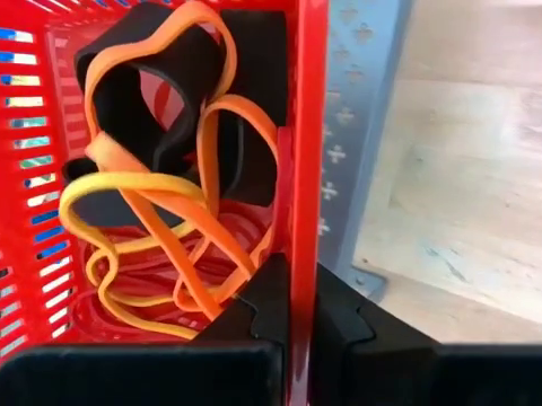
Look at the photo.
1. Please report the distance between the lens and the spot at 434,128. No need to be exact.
Approximately 254mm
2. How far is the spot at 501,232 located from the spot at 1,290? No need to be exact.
Approximately 282mm
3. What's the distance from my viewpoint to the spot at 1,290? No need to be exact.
Approximately 159mm
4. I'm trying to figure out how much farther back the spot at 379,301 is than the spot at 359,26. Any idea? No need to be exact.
Approximately 142mm
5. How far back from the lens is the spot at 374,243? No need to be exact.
Approximately 282mm
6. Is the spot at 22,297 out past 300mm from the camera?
No
